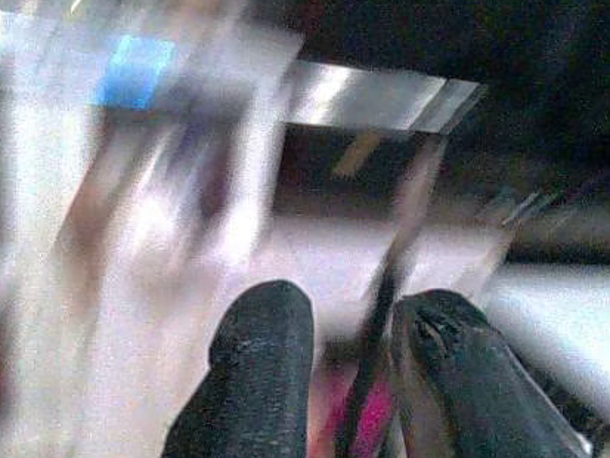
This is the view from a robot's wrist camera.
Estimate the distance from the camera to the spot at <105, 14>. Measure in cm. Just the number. 90.0
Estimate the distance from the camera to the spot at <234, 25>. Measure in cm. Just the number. 101.1
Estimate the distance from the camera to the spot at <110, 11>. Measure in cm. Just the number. 90.6
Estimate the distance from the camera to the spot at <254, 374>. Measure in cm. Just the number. 7.0
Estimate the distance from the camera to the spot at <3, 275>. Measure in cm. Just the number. 97.1
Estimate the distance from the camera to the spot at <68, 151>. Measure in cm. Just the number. 90.5
